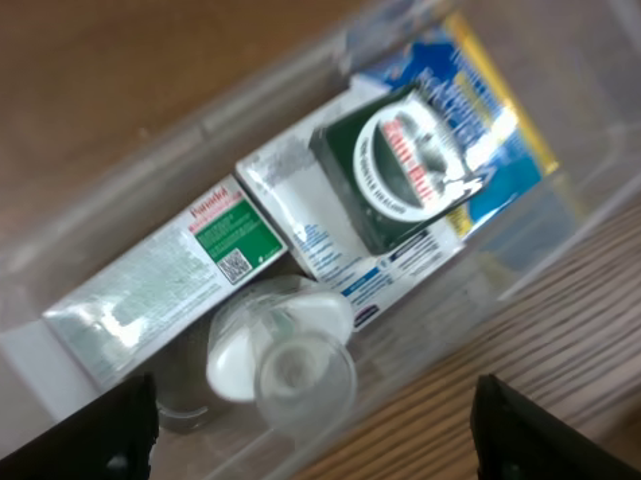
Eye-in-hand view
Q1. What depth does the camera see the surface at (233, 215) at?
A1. Relative to the camera, the surface at (233, 215) sits at a depth of 0.229 meters.

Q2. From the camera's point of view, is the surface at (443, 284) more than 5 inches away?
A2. yes

